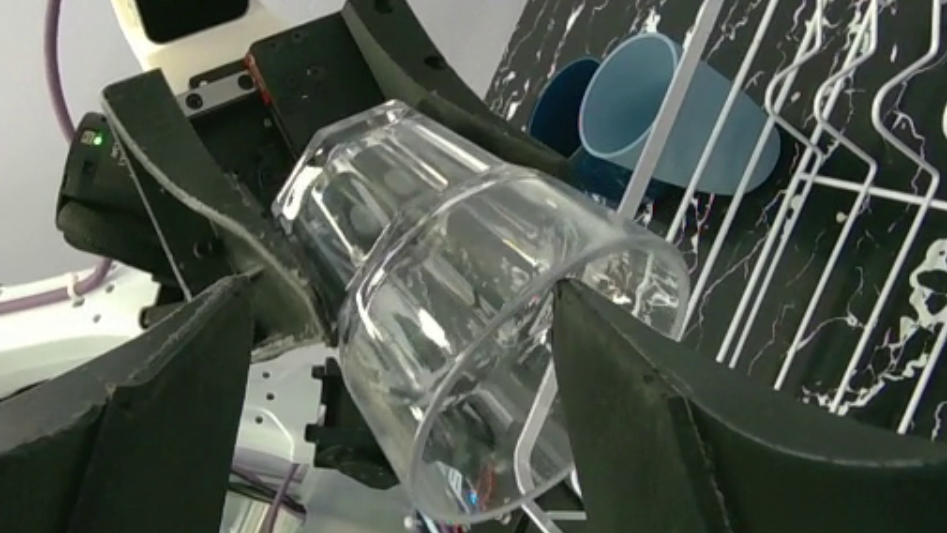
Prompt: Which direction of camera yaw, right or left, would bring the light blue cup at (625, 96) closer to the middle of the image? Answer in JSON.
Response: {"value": "right"}

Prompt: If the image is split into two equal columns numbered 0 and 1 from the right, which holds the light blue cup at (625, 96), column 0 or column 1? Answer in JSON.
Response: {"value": "column 0"}

